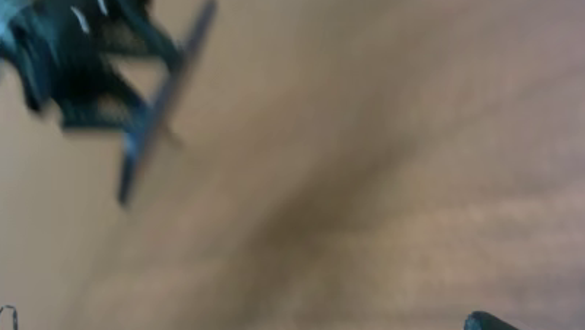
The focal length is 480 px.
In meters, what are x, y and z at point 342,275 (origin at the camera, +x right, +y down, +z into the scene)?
(0.038, 0.086, 0.377)

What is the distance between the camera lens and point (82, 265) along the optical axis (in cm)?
97.1

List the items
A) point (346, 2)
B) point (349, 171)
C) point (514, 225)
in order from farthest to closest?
point (346, 2)
point (349, 171)
point (514, 225)

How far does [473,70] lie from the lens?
41.3 cm

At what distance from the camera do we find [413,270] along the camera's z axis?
1.080ft

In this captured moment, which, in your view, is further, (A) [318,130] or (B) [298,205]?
(A) [318,130]

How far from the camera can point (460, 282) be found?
298mm

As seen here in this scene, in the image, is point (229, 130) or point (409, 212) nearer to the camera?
point (409, 212)

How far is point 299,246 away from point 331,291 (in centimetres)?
8.0

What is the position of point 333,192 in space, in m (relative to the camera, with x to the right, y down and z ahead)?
(0.038, 0.026, 0.461)

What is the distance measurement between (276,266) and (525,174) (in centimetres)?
23.2

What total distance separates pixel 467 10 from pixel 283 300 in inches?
12.86

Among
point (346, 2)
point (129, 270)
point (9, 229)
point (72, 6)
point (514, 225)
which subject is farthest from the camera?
point (9, 229)

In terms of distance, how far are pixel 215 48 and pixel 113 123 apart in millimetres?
534

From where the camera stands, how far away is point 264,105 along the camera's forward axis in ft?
2.541

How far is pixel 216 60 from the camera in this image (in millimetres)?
866

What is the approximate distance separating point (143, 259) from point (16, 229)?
1.117 feet

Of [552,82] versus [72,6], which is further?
[552,82]

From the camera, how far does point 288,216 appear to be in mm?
496

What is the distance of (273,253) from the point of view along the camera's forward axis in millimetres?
474

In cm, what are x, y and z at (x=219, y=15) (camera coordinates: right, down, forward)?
(-12.3, -25.0, 78.0)

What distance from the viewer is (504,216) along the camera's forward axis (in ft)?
0.997

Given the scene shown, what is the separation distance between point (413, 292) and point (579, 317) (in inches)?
3.85
